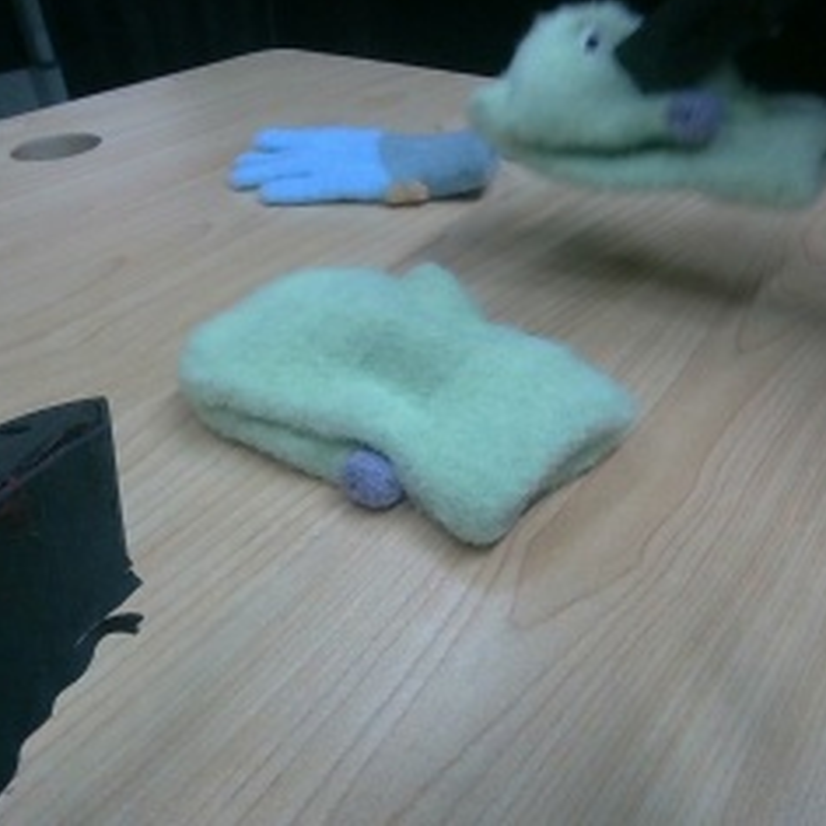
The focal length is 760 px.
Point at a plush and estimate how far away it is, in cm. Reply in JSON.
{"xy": [729, 141], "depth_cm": 22.9}
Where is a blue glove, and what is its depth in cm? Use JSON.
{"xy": [309, 166], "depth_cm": 36.2}
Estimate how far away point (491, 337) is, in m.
0.205
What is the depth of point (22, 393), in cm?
23.1
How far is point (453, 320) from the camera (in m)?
0.215
